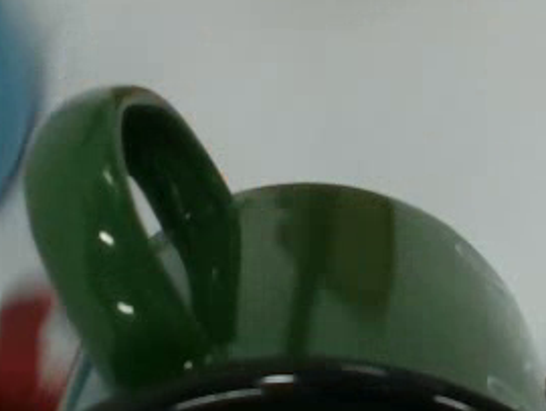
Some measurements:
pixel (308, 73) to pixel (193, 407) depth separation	25 centimeters
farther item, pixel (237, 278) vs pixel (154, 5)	pixel (154, 5)
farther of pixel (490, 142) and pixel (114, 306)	pixel (490, 142)
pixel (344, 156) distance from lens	36 centimeters
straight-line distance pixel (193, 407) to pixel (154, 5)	29 centimeters
